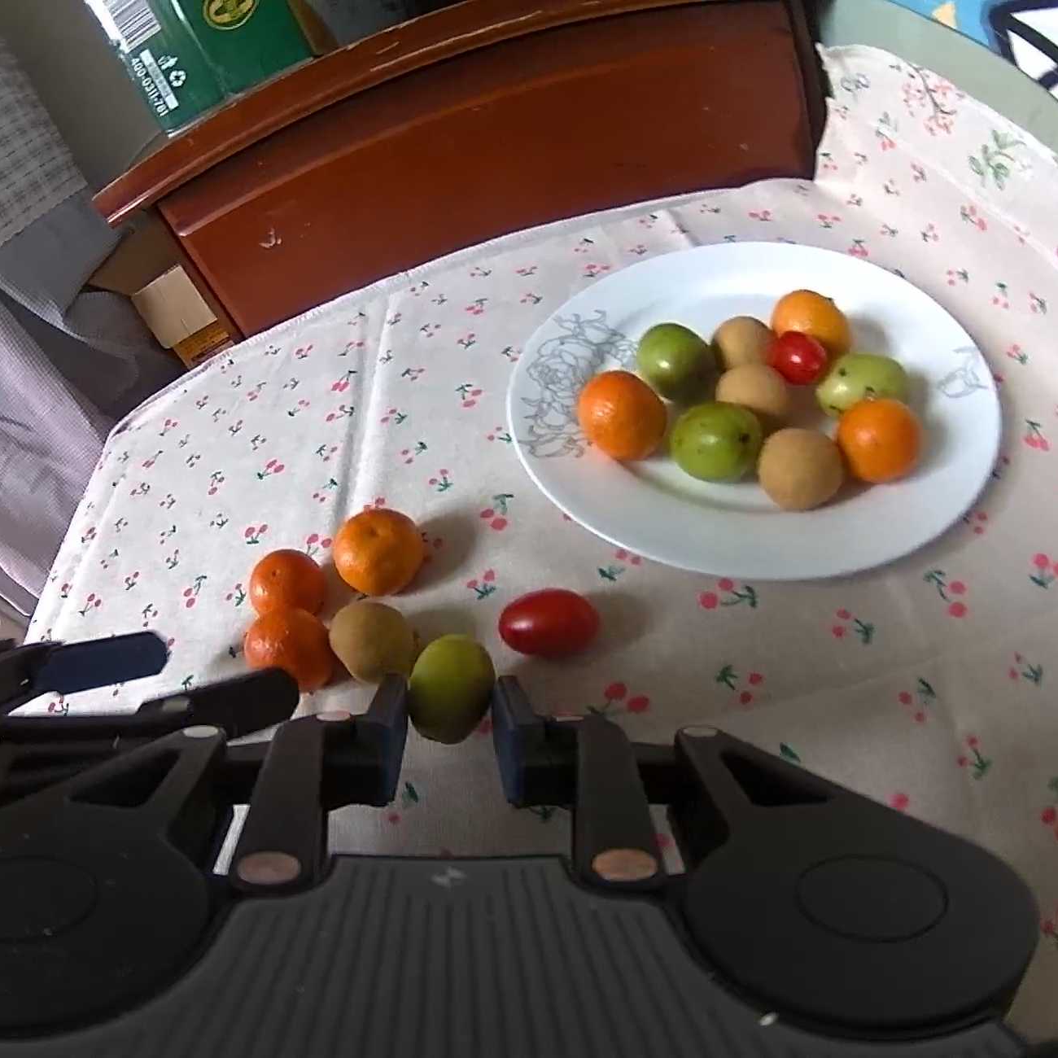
Sweeping your eyes across the image from right to left, which do you reach first, the kiwi or the red tomato seen at <548, 622>?
1) the red tomato 2) the kiwi
1
A hand sweeping in sideways from the left side of the frame would come level with which one first, the kiwi or the red tomato seen at <548, 622>?
1) the red tomato 2) the kiwi
2
